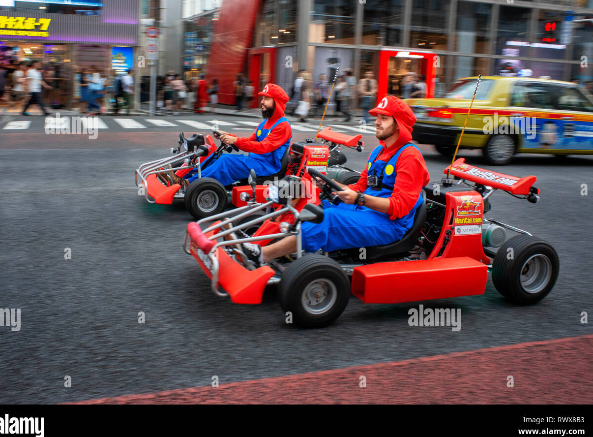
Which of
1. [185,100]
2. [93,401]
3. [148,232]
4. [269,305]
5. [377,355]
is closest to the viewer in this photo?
[93,401]

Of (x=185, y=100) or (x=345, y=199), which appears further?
(x=185, y=100)

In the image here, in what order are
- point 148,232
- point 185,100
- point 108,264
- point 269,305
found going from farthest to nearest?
point 185,100 > point 148,232 > point 108,264 > point 269,305

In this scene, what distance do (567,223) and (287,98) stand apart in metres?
3.95

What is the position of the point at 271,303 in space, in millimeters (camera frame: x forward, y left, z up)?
(4493, 195, -653)

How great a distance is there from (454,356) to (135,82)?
27.9 m

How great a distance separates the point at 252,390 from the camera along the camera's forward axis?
10.5ft

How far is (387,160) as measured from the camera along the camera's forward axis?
4.48 meters

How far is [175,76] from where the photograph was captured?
82.7ft

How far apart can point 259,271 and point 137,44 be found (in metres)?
26.2

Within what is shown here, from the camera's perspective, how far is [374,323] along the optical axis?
4218 mm

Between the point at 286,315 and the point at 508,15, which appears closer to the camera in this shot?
the point at 286,315

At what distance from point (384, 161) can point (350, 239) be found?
69cm

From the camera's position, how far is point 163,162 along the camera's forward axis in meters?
7.68

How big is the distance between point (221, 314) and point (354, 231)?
1147 mm

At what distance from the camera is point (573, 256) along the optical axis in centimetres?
613

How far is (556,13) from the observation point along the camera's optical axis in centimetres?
2730

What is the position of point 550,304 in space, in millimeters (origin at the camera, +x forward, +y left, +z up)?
(4727, -2045, -691)

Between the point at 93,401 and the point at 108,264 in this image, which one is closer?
the point at 93,401

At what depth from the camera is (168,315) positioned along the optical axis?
420 centimetres

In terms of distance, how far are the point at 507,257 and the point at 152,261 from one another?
3.11 m

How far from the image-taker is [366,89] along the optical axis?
21.3 metres

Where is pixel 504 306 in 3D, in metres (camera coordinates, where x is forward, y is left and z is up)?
(4.63, -1.64, -0.70)
